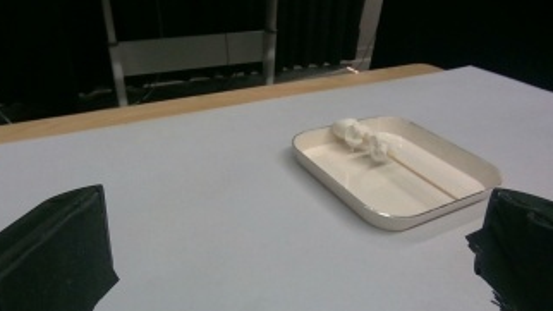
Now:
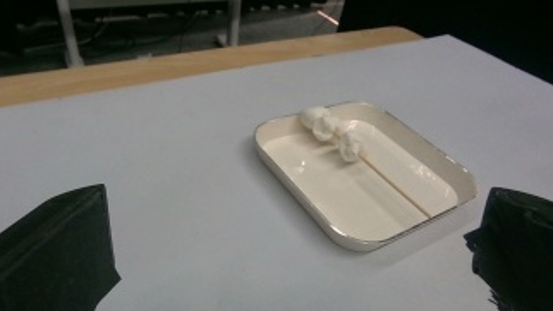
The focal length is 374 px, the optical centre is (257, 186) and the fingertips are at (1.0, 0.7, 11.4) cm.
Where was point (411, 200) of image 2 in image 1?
[440, 189]
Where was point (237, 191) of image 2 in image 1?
[279, 187]
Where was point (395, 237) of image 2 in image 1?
[427, 215]
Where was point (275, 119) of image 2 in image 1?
[310, 130]
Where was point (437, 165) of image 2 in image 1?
[463, 162]
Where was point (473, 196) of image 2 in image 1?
[498, 182]
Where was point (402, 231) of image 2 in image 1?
[433, 208]
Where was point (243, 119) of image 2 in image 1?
[281, 135]
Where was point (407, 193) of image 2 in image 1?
[437, 183]
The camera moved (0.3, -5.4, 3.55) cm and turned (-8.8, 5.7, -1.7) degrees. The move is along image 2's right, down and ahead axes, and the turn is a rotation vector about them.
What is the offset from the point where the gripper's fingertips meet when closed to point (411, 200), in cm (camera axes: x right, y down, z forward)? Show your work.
Match in image 1: (440, 189)
Lens distortion: small
Without the rotation = (440, 189) rotated by (8.8, -5.7, 1.7) degrees = (398, 137)
Shift in y = 137 - 200 = -63 px
Pixels from centre = 137 - 186 = -49 px
Depth = (focal length * move down - pixels from centre * move ahead) / shift = (374 * (-5.4) - (-49) * 3.55) / (-63) = (-2019.6 - (-173.95)) / (-63) = -1845.65 / (-63) = 29.3 cm
Right of the camera = (x - centre x) * depth / focal length = (411 - 257) * 29.3 / 374 = 12.1 cm
Down from the camera = (y - centre y) * depth / focal length = (200 - 186) * 29.3 / 374 = 1.1 cm
Offset = (right, down, depth) - fingertips = (12.1, 1.1, 29.3) - (1.0, 0.7, 11.4) = (11.1, 0.4, 17.9) cm
Would closing now pinch that exact spot? no
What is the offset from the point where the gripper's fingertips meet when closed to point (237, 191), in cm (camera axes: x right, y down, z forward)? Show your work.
Match in image 1: (279, 187)
Lens distortion: small
Without the rotation = (279, 187) rotated by (8.8, -5.7, 1.7) degrees = (243, 129)
Shift in y = 129 - 191 = -62 px
Pixels from centre = 129 - 186 = -57 px
Depth = (focal length * move down - pixels from centre * move ahead) / shift = (374 * (-5.4) - (-57) * 3.55) / (-62) = (-2019.6 - (-202.35)) / (-62) = -1817.25 / (-62) = 29.3 cm
Right of the camera = (x - centre x) * depth / focal length = (237 - 257) * 29.3 / 374 = -1.6 cm
Down from the camera = (y - centre y) * depth / focal length = (191 - 186) * 29.3 / 374 = 0.4 cm
Offset = (right, down, depth) - fingertips = (-1.6, 0.4, 29.3) - (1.0, 0.7, 11.4) = (-2.6, -0.3, 17.9) cm
Would closing now pinch that exact spot? no
